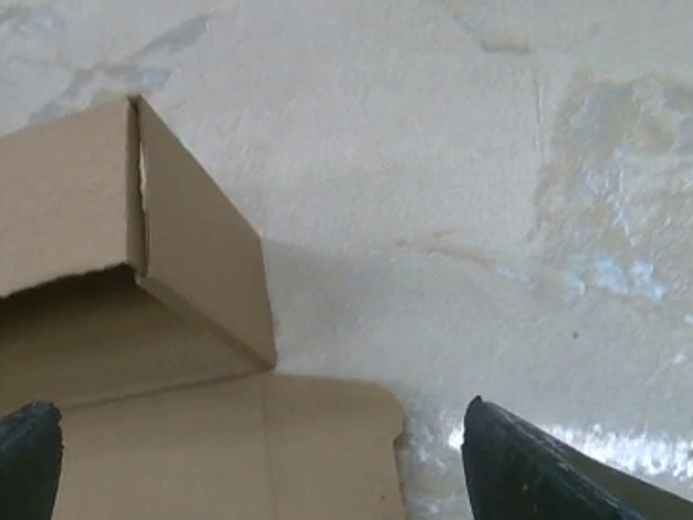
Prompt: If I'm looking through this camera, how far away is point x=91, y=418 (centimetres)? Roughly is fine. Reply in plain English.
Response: The distance from the camera to point x=91, y=418 is 26 cm.

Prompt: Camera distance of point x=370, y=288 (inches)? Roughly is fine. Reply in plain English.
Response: From the viewpoint of this photo, point x=370, y=288 is 10 in away.

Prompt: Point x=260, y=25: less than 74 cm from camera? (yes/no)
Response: yes

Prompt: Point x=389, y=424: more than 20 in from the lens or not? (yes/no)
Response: no

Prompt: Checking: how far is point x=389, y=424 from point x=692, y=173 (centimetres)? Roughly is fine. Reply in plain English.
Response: In the real scene, point x=389, y=424 and point x=692, y=173 are separated by 12 cm, point to point.

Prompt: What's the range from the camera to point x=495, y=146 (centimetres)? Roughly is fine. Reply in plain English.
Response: The distance from the camera to point x=495, y=146 is 26 cm.

